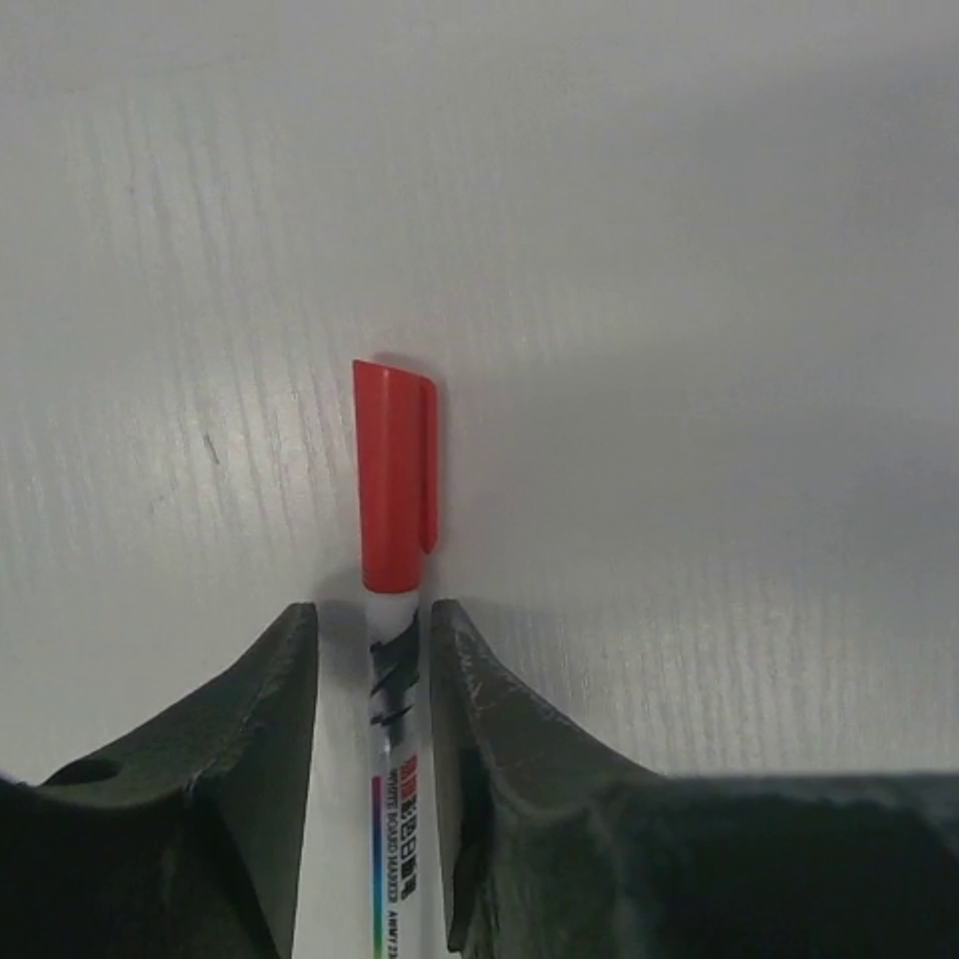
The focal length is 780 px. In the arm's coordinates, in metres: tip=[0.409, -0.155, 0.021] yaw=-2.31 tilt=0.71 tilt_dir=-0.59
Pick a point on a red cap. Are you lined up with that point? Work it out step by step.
Red cap: pixel (398, 470)
Where the gripper would land, going straight down: (374, 616)
Gap right in the picture ≈ 0.006 m
Gap up in the picture ≈ 0.028 m
Picture right, in the arm's axes = (cos(yaw), sin(yaw)) = (cos(-2.31), sin(-2.31)) = (-0.674, -0.739)
Picture up, in the arm's axes = (-sin(yaw), cos(yaw)) = (0.739, -0.674)
Move = gap right × picture right + gap up × picture up = 0.006 × (-0.674, -0.739) + 0.028 × (0.739, -0.674) = (0.017, -0.023) m
New position = tip + move = (0.409, -0.155) + (0.017, -0.023) = (0.426, -0.178) m
Length of the move = √(0.017² + (-0.023)²) = 0.029 m
Lined up (within 0.02 m)? 0.029 ≥ 0.02, so no
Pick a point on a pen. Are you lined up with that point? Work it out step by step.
Pen: pixel (398, 840)
Where the gripper would land, going straight down: (374, 616)
Gap right in the picture ≈ 0.004 m
Gap up in the picture ≈ -0.045 m
Picture right, in the arm's axes = (cos(yaw), sin(yaw)) = (cos(-2.31), sin(-2.31)) = (-0.674, -0.739)
Picture up, in the arm's axes = (-sin(yaw), cos(yaw)) = (0.739, -0.674)
Move = gap right × picture right + gap up × picture up = 0.004 × (-0.674, -0.739) + (-0.045) × (0.739, -0.674) = (-0.036, 0.027) m
New position = tip + move = (0.409, -0.155) + (-0.036, 0.027) = (0.373, -0.128) m
Length of the move = √((-0.036)² + 0.027²) = 0.045 m
Lined up (within 0.02 m)? 0.045 ≥ 0.02, so no
